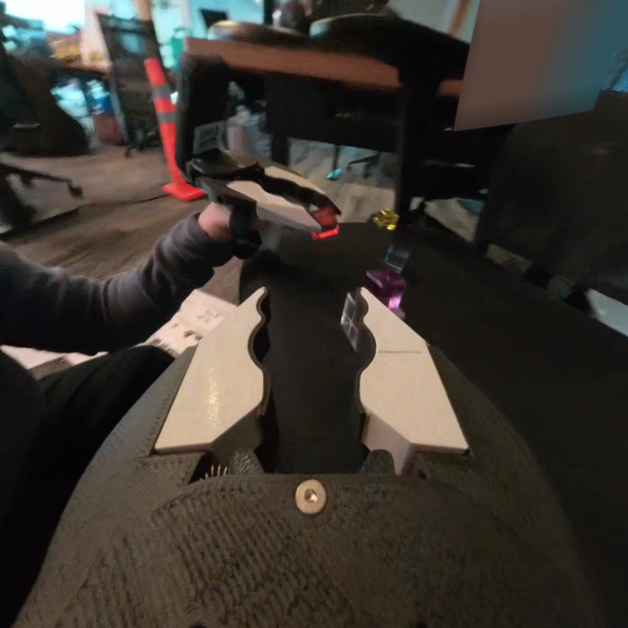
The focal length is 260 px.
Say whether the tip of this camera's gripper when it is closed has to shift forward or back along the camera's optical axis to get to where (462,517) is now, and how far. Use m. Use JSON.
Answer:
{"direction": "back", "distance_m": 0.106}

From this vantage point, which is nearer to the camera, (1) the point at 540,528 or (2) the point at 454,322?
(1) the point at 540,528

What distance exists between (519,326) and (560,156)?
309 mm

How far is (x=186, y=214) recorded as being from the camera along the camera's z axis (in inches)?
64.69

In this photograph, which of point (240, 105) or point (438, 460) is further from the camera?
point (240, 105)

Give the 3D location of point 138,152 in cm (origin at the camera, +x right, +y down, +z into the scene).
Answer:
(-190.3, -175.1, 285.3)

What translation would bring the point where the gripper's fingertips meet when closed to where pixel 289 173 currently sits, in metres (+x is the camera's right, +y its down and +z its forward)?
(-0.027, -0.139, 0.134)

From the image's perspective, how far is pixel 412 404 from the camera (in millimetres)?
72

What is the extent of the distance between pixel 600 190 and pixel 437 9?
5732mm

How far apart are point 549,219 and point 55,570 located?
61.1 cm

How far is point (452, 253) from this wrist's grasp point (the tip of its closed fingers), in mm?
361

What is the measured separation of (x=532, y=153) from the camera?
428 mm

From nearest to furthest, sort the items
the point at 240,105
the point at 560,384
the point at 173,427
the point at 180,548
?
1. the point at 180,548
2. the point at 173,427
3. the point at 560,384
4. the point at 240,105

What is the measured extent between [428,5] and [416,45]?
5.892m

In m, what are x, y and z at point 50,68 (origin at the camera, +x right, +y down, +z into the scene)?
(-2.451, -2.280, 2.451)

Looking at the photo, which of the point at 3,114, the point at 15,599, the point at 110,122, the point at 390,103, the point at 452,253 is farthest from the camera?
the point at 110,122

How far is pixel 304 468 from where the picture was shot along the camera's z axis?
175 millimetres

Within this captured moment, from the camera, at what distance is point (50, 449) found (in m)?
0.350

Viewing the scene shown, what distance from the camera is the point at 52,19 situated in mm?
2717

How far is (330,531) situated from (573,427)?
0.779ft

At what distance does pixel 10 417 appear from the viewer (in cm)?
28.8

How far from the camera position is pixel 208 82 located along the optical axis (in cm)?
23.1

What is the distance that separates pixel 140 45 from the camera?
217.5 centimetres

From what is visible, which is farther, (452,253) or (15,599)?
(452,253)

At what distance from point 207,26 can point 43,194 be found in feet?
7.328

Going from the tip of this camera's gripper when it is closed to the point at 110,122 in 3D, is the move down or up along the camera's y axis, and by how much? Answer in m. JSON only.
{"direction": "up", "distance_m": 2.098}

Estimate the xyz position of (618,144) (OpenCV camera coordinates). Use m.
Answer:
(0.394, -0.220, 0.341)
